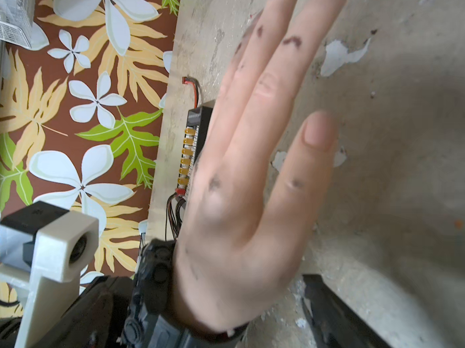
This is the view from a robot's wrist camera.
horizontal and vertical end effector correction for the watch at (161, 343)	left by 23 mm; down by 34 mm
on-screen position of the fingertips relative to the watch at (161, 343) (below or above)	above
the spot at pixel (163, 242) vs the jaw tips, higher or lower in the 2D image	higher
